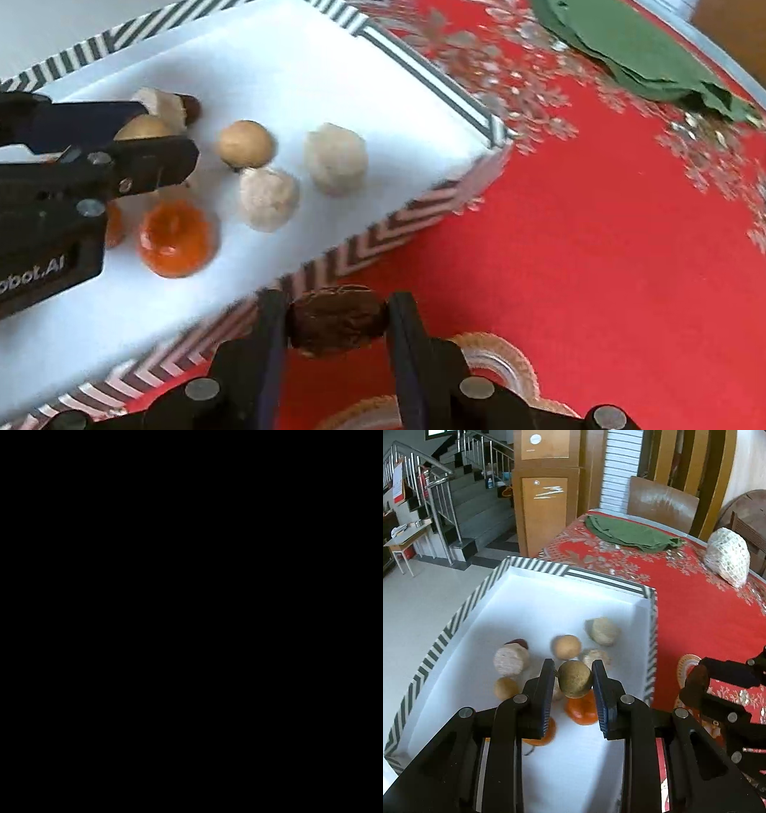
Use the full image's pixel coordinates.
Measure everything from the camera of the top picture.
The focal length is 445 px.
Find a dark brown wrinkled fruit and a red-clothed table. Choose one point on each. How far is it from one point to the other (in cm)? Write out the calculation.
Dark brown wrinkled fruit: at (337, 318), depth ≈ 11.2 cm
Red-clothed table: at (613, 242), depth ≈ 21.4 cm
Difference across the image ≈ 16.0 cm
Depth difference = 21.4 − 11.2 = 10.2 cm
Straight-line distance = √(difference across the image² + depth difference²) = √(16.0² + 10.2²) = 19.0 cm
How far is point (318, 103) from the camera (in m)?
0.268
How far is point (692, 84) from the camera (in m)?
0.263
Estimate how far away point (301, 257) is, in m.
0.206
